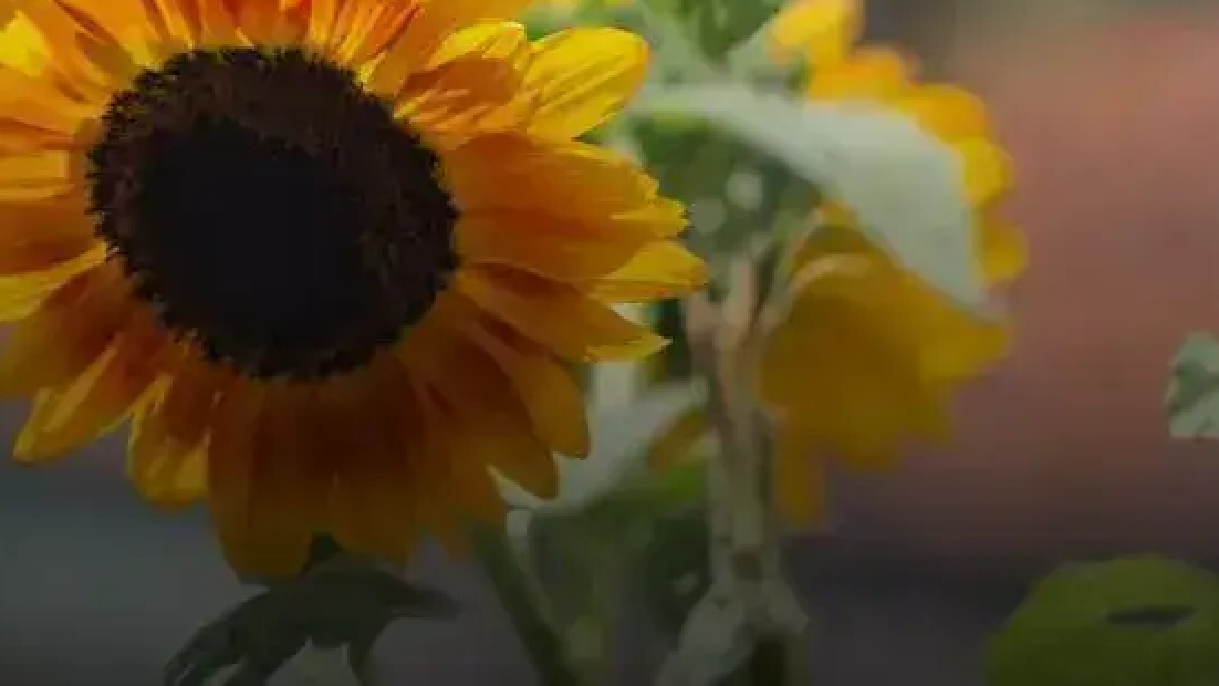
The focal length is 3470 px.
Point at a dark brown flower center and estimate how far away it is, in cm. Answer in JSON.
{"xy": [271, 211], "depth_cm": 52.6}
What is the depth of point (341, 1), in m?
0.518
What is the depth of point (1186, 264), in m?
0.640
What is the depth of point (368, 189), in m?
0.524
